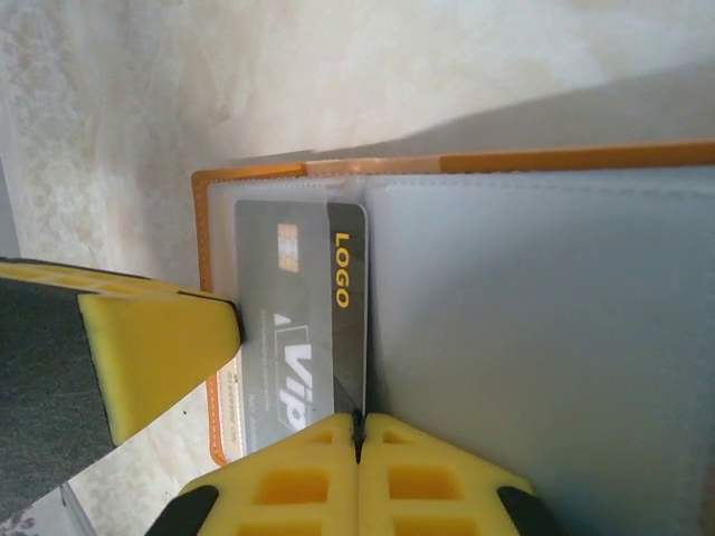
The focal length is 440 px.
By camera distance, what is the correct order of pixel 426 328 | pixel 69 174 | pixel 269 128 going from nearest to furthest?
1. pixel 426 328
2. pixel 269 128
3. pixel 69 174

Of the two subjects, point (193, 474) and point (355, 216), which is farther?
point (193, 474)

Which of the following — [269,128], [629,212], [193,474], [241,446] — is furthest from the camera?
[193,474]

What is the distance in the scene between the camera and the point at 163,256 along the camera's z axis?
184mm

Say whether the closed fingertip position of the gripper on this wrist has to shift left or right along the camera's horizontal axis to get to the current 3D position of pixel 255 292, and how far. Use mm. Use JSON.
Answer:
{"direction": "left", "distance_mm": 29}

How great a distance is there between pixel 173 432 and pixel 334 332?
16.2 cm

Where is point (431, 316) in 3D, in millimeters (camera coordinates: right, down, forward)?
(13, 8, 76)

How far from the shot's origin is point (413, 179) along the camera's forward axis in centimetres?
7.7

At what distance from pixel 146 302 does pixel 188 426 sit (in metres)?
0.12

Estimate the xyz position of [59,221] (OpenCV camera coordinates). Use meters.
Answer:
(-0.217, -0.037, 0.317)

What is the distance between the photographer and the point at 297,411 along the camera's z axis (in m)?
0.11

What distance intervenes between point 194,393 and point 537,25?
0.18 m

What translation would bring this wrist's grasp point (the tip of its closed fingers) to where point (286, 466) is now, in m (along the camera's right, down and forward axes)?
(-0.012, -0.004, -0.023)

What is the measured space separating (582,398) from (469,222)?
0.096 ft

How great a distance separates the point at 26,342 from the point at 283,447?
0.06 metres

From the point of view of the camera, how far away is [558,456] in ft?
0.20

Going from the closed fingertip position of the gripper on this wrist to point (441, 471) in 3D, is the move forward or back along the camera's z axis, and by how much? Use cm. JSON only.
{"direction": "back", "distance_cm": 2.4}

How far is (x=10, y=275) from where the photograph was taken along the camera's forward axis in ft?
0.35

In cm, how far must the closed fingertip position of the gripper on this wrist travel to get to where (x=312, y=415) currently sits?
1.7

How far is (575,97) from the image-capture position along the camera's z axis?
63mm

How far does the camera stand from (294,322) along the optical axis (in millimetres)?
107

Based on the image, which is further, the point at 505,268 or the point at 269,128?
the point at 269,128

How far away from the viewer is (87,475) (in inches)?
16.62

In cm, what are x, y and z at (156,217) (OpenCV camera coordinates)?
(-8.4, -2.3, 18.3)

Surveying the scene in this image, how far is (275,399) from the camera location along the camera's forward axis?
11.9 centimetres

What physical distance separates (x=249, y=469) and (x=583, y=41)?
0.08 m
